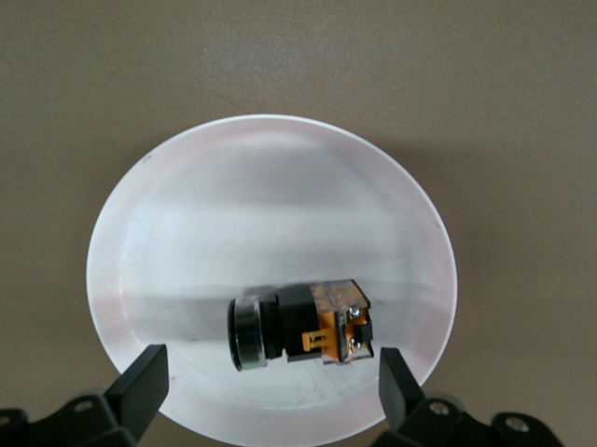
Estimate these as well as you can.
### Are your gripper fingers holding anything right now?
No, they're open and empty.

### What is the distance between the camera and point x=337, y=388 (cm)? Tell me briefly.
About 21.1 cm.

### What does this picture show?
It shows a small black and orange device, which looks like a push-button switch, lying on a round whitish dish between two black gripper fingers.

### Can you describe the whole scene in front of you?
A round, whitish plate or shallow dish sits on a plain brownish surface. On it lies a small device with a black and silver round end and an orange and clear body. Two black gripper fingers reach in from the bottom corners of the view.

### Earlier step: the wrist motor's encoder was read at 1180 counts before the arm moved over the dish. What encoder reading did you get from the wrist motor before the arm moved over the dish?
The wrist motor's encoder read 1180 counts.

